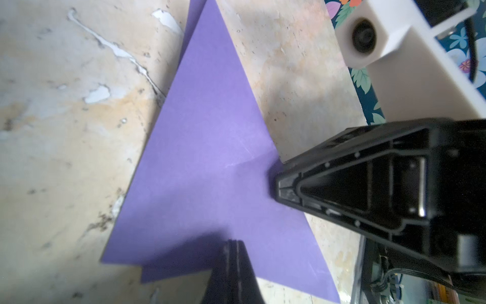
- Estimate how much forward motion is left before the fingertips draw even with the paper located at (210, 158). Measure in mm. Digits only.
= 27
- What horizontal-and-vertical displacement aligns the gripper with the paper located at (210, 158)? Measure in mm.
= 15 to the left, then 39 up
